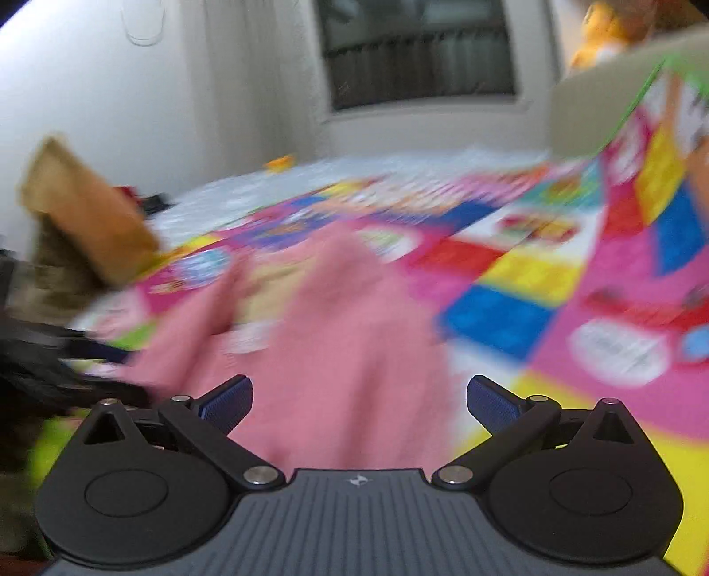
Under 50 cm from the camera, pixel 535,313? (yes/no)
Yes.
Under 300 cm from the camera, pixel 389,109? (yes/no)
Yes.
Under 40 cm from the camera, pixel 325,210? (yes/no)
No.
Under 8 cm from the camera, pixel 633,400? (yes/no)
No.
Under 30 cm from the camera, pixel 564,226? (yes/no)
No.
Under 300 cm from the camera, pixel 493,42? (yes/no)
Yes.
